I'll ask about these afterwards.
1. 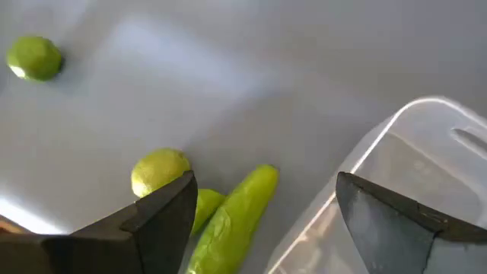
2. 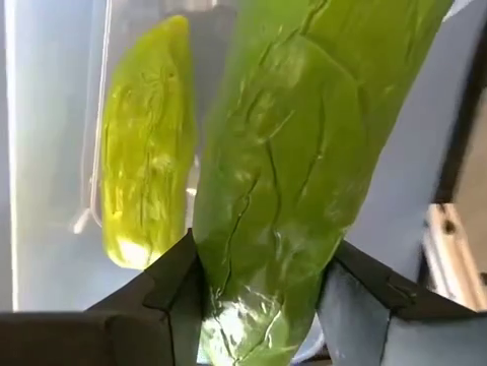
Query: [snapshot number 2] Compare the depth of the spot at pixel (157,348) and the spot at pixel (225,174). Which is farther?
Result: The spot at pixel (225,174)
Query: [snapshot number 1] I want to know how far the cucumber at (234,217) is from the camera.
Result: 0.219 m
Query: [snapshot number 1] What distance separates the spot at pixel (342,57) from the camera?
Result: 0.249 m
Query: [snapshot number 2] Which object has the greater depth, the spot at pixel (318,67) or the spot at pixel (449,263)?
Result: The spot at pixel (449,263)
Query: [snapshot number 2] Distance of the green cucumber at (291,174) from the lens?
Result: 0.076 m
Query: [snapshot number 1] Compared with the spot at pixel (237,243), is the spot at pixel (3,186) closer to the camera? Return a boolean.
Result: False
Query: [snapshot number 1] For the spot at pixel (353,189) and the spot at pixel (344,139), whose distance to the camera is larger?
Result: The spot at pixel (344,139)
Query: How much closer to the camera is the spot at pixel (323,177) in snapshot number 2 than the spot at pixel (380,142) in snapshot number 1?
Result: 0.158 m
